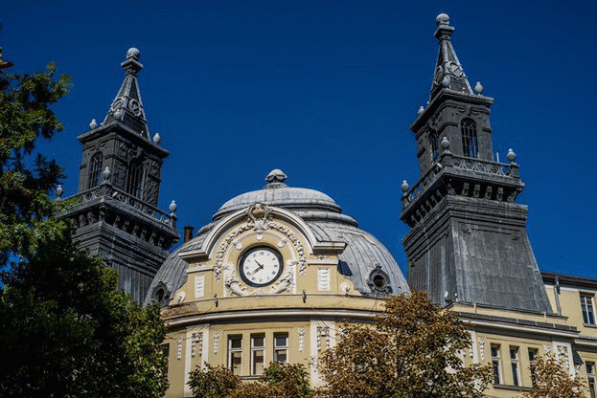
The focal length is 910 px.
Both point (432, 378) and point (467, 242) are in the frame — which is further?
point (467, 242)

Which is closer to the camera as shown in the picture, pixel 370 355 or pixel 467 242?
pixel 370 355

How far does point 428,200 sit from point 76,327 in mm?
31305

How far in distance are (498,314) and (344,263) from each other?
8.74m

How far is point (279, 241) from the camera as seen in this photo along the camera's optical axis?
46.1m

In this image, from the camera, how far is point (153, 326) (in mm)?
35406

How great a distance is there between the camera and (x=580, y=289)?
55.6 metres

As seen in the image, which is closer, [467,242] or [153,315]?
[153,315]

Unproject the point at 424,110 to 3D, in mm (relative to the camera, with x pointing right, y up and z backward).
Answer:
(8333, 5839, -60031)

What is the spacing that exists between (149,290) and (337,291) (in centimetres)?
1229

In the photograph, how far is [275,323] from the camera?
4441 cm

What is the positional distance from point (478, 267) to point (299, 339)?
43.7ft

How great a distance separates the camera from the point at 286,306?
44.2 meters

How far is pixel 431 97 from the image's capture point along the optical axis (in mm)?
60031

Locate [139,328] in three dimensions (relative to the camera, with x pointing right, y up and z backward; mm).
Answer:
(-6017, -4911, -34469)

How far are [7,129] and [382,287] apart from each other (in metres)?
23.3

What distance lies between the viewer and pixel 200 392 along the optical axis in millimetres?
37844

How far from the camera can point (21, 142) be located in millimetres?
30672

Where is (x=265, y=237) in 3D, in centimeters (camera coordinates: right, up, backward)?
(-165, -197, -4625)

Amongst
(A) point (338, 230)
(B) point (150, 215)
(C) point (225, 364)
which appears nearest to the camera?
(C) point (225, 364)

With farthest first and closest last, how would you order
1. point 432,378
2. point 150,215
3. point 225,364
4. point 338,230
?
point 150,215 > point 338,230 > point 225,364 > point 432,378

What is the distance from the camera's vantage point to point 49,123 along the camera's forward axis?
31.7 metres

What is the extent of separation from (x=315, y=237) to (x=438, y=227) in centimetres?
1186
